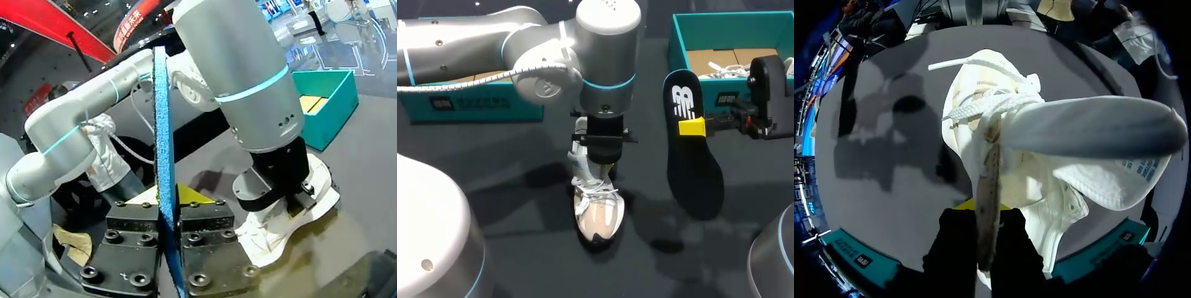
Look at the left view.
**does the point at <50, 245> sit further than 0.21 metres away from the lens
Yes or no?**
yes

**Between the point at <128, 54> and the point at <88, 28>, what's closest to the camera?**
point at <128, 54>

**Estimate depth: the point at <84, 164>. (in m) Leave out the unit.**
0.37

**How far is the point at <61, 43> from where the picture was taken (m)? Leave out the unit.**
4.18

**How much distance separates the camera from the point at <265, 2> (m)? Leave out the unit.**
5.26

**In this picture, how far from the camera is the point at <320, 130> (m)? Leave out the unit.**
0.49

**How far would I have to move to get from the point at <84, 164> to the point at <50, 245> in a straight line (m)? Leave out the unit.**
0.37

